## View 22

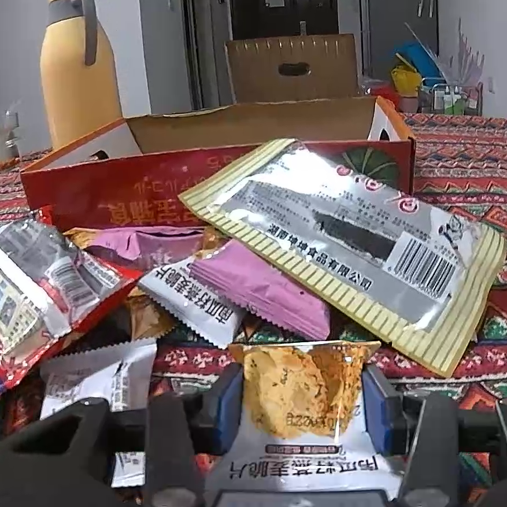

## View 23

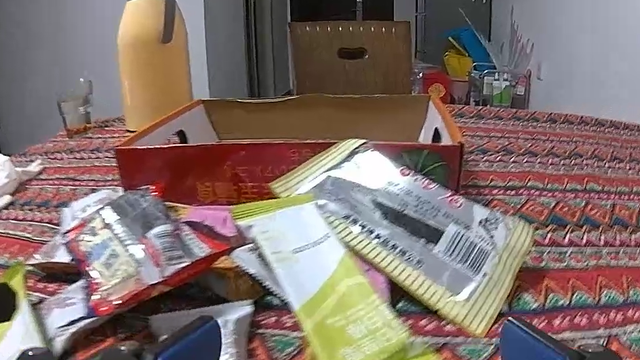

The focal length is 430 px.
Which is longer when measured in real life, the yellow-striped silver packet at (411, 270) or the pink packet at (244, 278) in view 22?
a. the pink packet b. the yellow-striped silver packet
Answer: b. the yellow-striped silver packet
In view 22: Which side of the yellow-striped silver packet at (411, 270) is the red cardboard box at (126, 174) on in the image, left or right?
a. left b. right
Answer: a. left
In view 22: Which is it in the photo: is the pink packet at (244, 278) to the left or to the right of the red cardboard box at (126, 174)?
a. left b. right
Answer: b. right
